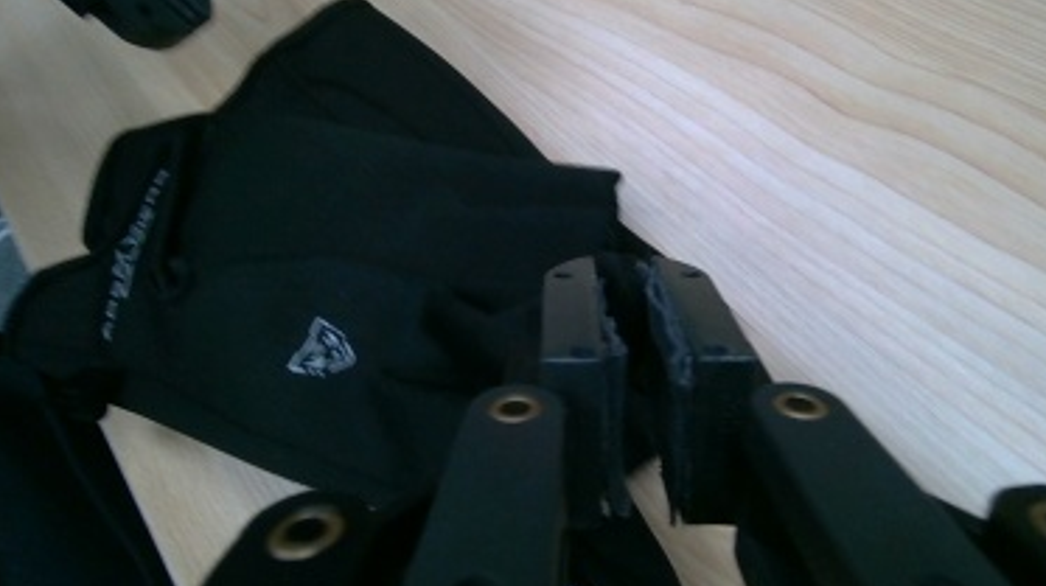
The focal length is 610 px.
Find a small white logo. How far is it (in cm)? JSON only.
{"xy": [326, 357], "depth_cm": 16.5}
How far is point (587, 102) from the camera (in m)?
0.204
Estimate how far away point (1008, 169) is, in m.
0.169
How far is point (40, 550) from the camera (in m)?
0.188
